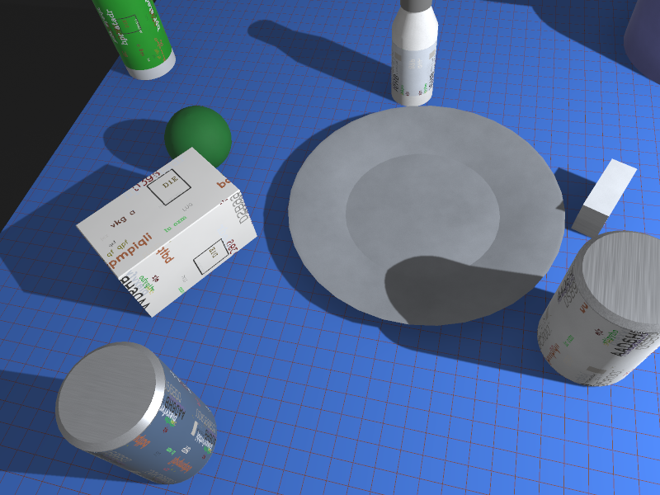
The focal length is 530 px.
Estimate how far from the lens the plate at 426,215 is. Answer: 50.2 cm.
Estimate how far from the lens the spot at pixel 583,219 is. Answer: 46.7 cm.
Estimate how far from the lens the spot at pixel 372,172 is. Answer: 53.6 cm.
